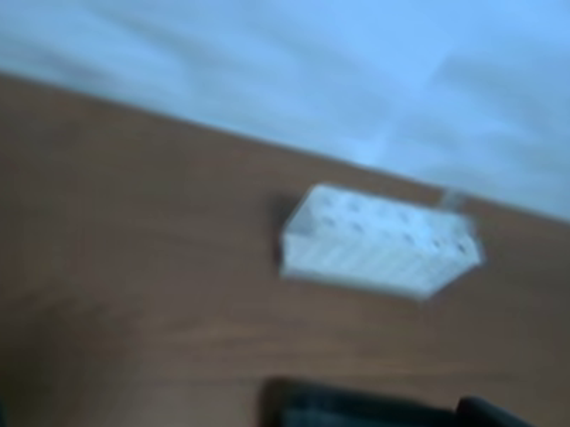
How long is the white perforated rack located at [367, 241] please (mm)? 200 mm
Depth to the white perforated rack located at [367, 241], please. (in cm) 44.5 cm
